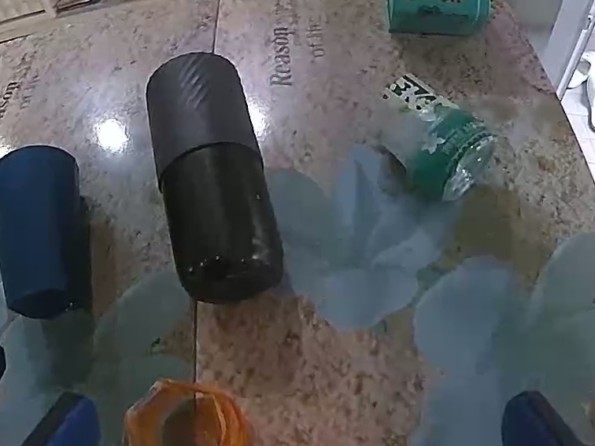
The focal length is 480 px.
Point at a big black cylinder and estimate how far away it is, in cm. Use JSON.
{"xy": [208, 162], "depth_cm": 29.8}
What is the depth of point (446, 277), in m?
0.329
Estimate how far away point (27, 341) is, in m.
0.329
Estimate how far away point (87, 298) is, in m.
0.336
